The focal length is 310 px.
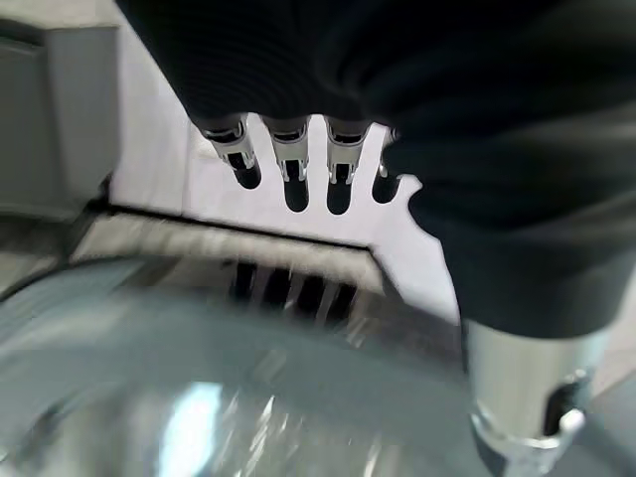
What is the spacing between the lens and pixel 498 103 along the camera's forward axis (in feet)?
0.156

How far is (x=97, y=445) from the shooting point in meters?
0.158

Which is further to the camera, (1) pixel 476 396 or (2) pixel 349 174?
(2) pixel 349 174

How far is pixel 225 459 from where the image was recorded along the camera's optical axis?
0.159 meters

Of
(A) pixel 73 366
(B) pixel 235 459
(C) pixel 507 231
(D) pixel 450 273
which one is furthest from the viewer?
(A) pixel 73 366

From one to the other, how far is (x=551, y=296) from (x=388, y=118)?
0.167 feet

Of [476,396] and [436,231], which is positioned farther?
[476,396]

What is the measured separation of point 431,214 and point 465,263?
0.014m

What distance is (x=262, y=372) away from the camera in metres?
0.195

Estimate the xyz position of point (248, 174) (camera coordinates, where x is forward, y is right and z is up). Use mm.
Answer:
(163, -40, 43)

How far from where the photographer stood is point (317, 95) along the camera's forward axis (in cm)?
7.5

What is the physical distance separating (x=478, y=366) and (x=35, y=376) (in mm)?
227

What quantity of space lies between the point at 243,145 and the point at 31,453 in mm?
185

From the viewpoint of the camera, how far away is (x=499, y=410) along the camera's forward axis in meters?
0.088

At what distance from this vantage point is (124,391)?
17.7cm

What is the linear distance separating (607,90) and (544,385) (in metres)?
0.066

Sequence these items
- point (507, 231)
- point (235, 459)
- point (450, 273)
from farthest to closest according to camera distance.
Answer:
point (235, 459)
point (450, 273)
point (507, 231)

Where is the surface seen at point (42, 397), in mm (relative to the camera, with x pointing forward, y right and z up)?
(168, -155, -77)

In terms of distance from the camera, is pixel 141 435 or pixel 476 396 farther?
pixel 141 435

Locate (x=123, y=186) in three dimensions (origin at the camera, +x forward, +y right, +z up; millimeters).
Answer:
(866, -562, 196)

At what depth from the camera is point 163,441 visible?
161 mm

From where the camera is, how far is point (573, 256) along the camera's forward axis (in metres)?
0.061
